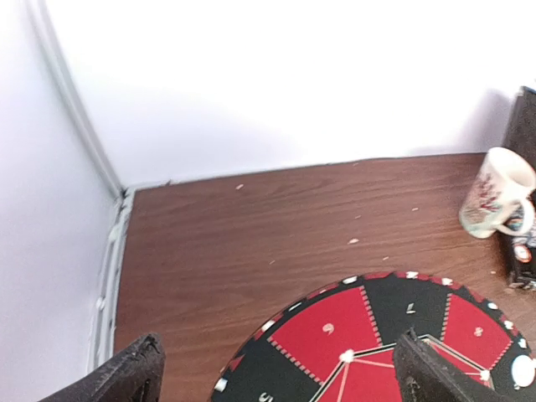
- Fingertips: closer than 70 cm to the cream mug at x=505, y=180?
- yes
